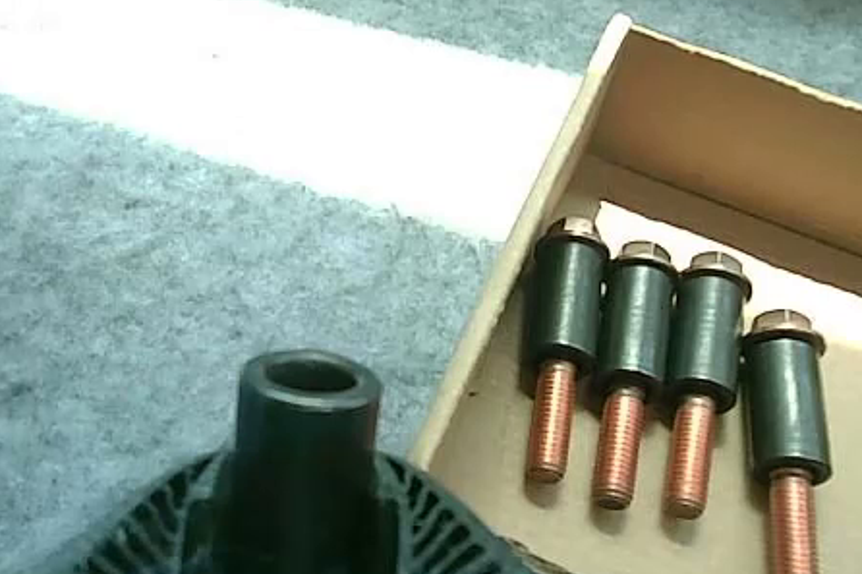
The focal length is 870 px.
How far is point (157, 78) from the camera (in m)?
0.28
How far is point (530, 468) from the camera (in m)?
0.21
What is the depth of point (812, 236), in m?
0.27
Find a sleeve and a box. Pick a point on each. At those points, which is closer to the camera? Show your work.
Sleeve: pixel (306, 414), depth ≈ 11.1 cm
Box: pixel (727, 116), depth ≈ 24.9 cm
Comparison: 11.1 < 24.9
Closer: sleeve
